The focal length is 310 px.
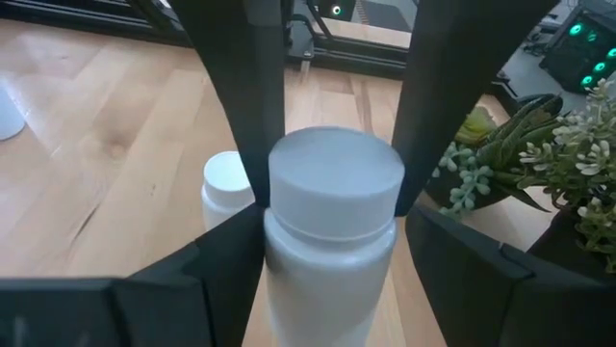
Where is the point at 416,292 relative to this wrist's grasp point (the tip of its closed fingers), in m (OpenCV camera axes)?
(0.074, 0.074, 0.134)

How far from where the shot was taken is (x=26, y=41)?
37.7cm

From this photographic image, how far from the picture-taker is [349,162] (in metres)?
0.08

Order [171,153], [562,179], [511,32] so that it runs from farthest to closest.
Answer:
1. [171,153]
2. [562,179]
3. [511,32]

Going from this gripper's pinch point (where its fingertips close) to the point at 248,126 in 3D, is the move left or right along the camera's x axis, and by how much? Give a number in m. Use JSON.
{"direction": "left", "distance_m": 0.026}

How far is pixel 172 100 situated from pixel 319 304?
0.32 meters

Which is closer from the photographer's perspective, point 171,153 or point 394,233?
point 394,233

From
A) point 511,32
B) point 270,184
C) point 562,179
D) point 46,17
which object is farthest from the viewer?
point 46,17

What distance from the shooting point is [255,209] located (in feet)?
0.33

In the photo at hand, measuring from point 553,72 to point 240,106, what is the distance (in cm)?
355.5

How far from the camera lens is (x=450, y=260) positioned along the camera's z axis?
7.9 cm

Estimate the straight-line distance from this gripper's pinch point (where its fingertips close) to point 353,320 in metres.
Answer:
0.03

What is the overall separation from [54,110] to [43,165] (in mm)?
77

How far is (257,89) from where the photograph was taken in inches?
3.04

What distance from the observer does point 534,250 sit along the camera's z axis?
253 mm

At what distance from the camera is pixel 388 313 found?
22.8cm

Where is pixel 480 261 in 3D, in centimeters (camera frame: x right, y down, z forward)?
(3.8, 1.9, 6.8)

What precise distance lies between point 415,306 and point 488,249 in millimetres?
188

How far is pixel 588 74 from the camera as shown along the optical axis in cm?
248.7

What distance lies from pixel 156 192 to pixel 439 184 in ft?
0.80

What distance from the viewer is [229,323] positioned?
71 millimetres

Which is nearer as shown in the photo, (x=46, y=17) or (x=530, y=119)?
(x=530, y=119)

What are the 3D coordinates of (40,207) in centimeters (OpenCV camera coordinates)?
(-20.4, 2.6, 23.6)

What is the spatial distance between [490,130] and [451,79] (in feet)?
0.72

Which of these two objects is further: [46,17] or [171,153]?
[46,17]

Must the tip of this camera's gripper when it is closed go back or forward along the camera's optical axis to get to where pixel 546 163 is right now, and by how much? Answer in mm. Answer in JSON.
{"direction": "forward", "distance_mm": 80}

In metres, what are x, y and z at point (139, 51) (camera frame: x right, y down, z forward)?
(-0.221, -0.159, 0.405)
